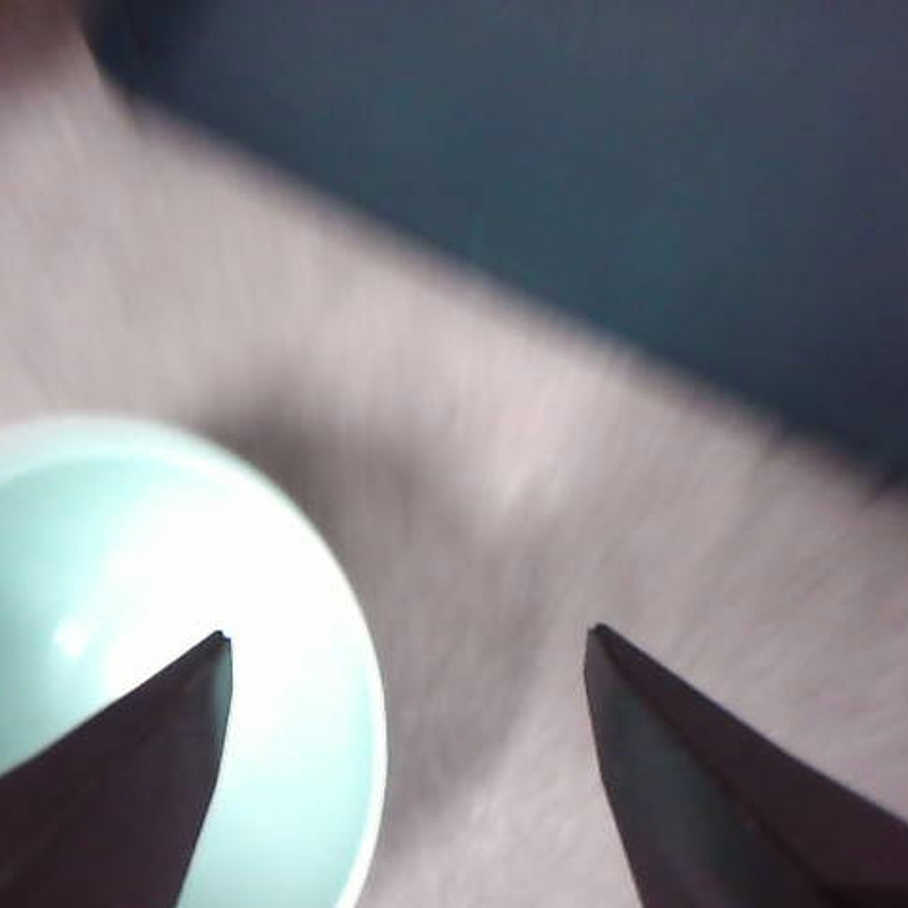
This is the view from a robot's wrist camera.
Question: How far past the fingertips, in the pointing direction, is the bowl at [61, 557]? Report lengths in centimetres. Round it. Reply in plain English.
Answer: Moving straight along its axis, the tool tip reaches the level of the bowl at [61, 557] after 8 cm.

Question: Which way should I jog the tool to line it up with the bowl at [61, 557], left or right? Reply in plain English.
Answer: To bring the tool in line with the bowl at [61, 557], nudge it left.

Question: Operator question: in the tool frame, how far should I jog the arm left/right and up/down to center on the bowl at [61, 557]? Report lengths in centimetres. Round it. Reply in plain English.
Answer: To line the gripper up with the bowl at [61, 557] in its own frame, it should move 8 cm to the left and 3 cm down.

